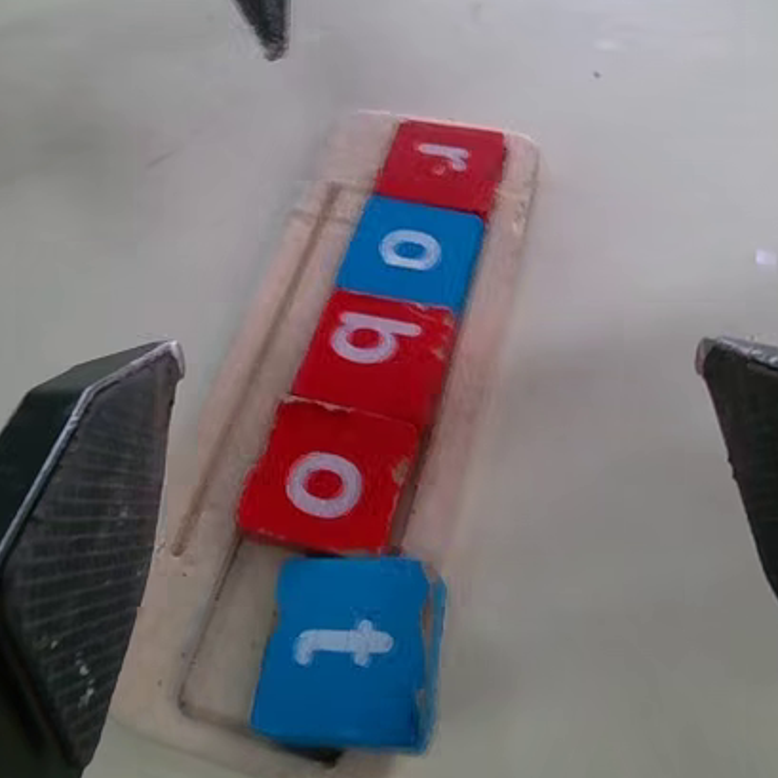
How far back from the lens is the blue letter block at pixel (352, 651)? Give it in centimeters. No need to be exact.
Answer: The camera is 13 cm from the blue letter block at pixel (352, 651).
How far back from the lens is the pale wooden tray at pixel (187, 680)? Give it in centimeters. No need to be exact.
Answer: The camera is 14 cm from the pale wooden tray at pixel (187, 680).
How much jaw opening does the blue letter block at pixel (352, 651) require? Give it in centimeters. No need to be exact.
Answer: Roughly 3 cm.
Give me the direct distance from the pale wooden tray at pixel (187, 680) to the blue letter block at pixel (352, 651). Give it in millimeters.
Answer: Estimated: 36 mm.
